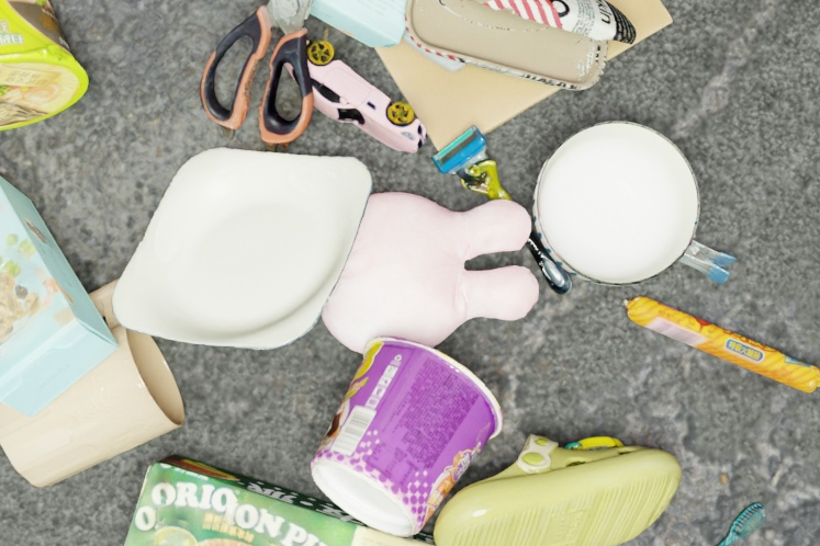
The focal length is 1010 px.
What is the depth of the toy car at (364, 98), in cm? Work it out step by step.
Opposite edges: (306, 51), (424, 144)
Real size ≈ 10.9 cm
Apparent size = √((424 − 306)² + (144 − 51)²) = 150 px
Distance = focal length × real size / apparent size = 1010 × 10.9 / 150 = 73.4 cm
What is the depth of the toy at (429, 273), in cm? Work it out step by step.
Opposite edges: (331, 292), (540, 292)
Real size ≈ 15.1 cm
Apparent size = 540 − 331 = 209 px
Distance = focal length × real size / apparent size = 1010 × 15.1 / 209 = 73.0 cm
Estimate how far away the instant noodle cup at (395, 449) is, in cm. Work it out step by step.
Opposite edges: (453, 359), (349, 514)
Real size ≈ 12.6 cm
Apparent size = √((453 − 349)² + (514 − 359)²) = 187 px
Distance = focal length × real size / apparent size = 1010 × 12.6 / 187 = 68.1 cm
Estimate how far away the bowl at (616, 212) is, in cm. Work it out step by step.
Opposite edges: (533, 203), (700, 203)
Real size ≈ 12.1 cm
Apparent size = 700 − 533 = 167 px
Distance = focal length × real size / apparent size = 1010 × 12.1 / 167 = 73.2 cm
